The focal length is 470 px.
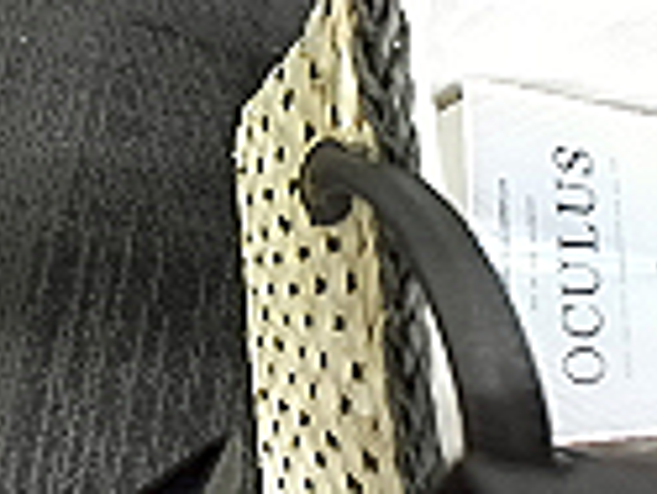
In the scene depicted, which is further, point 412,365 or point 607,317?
point 607,317

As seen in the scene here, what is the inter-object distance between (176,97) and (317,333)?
0.17m

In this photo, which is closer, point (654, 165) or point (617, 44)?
point (617, 44)

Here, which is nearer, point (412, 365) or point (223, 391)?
point (412, 365)

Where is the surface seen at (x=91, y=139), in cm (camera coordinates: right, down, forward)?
(-13.1, -6.0, 25.4)

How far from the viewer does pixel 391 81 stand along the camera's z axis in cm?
13.0

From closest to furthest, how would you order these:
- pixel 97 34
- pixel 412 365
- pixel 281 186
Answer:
pixel 412 365
pixel 281 186
pixel 97 34

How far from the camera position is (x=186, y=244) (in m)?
0.27

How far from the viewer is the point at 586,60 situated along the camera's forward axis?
0.766 feet

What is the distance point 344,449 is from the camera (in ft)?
0.57

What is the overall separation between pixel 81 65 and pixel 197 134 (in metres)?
0.07

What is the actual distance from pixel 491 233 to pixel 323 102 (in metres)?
0.11

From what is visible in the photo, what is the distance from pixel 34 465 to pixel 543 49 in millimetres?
315

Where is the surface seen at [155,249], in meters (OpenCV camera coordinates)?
(-0.098, 0.001, 0.262)

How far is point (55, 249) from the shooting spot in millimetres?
241

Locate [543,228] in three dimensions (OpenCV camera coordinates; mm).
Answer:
(106, -9, 240)

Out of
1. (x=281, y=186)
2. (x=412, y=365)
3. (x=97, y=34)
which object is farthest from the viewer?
(x=97, y=34)

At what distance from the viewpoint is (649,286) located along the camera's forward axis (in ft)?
0.87

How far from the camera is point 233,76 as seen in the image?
291 millimetres

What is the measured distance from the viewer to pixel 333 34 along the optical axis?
15.0 cm

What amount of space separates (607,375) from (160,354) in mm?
236

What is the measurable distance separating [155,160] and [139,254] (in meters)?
0.06

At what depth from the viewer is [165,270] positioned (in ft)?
0.86
